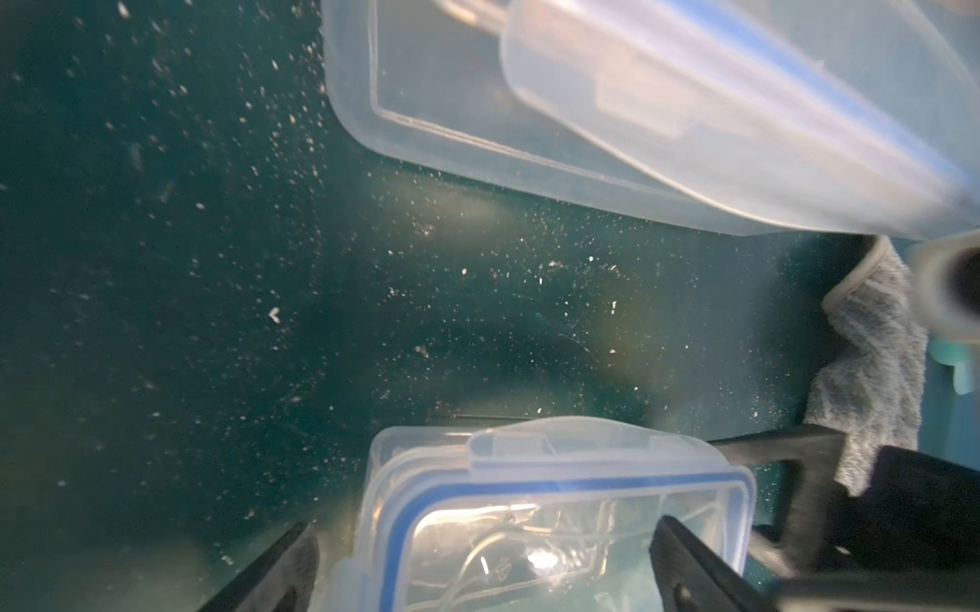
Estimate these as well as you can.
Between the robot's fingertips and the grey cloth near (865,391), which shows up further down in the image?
the robot's fingertips

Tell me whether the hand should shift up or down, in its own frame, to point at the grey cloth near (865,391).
down

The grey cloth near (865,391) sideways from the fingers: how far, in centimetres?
right 24.4 centimetres

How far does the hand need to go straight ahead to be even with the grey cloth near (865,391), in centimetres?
11.6 centimetres

